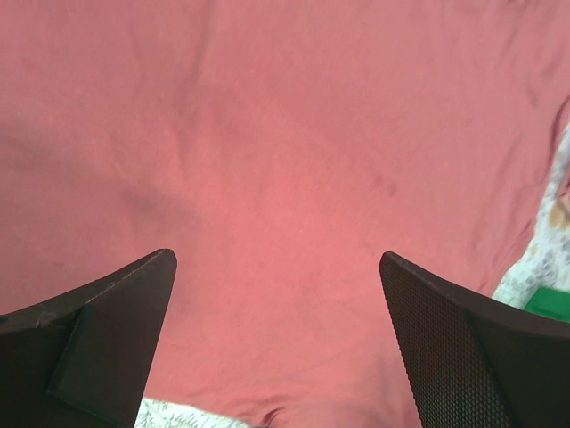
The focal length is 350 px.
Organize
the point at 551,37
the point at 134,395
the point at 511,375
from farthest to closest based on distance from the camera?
1. the point at 551,37
2. the point at 134,395
3. the point at 511,375

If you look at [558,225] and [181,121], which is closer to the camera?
[181,121]

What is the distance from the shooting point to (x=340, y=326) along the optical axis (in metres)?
0.34

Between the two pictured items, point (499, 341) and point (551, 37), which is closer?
point (499, 341)

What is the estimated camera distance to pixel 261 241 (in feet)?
0.90

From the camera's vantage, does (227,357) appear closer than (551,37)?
Yes

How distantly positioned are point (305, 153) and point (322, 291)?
12.4 cm

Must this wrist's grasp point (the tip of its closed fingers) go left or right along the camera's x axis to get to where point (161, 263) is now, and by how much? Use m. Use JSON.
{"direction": "left", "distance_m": 0.044}

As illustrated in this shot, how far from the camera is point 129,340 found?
10.7 cm

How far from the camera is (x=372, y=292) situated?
34.9 cm

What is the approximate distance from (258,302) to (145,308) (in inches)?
6.78

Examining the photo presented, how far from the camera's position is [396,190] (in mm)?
339

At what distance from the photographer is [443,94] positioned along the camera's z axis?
0.35 meters

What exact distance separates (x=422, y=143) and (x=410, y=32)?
101mm

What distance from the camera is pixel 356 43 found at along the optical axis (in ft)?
0.94

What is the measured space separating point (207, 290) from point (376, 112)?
20.8 centimetres

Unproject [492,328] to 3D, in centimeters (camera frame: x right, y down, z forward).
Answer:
(4.5, 2.3, 7.2)

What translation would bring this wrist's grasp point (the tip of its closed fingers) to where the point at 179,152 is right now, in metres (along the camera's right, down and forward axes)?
(-0.064, -0.061, 0.082)

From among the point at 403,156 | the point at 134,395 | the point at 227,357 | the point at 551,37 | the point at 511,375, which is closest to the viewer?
the point at 511,375

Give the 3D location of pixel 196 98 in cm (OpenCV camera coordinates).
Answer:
(-5.4, -7.9, 23.1)

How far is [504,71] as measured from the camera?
390 millimetres

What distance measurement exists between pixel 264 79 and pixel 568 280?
0.63 metres

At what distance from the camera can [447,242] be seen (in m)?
0.40

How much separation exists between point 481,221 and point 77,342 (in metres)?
0.45

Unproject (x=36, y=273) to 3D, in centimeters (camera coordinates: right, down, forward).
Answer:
(-14.2, 3.3, 20.4)

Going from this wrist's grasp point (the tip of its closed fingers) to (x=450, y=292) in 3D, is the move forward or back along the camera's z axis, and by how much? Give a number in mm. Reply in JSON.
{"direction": "back", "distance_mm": 53}

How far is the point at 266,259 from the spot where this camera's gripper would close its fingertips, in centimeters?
13.3
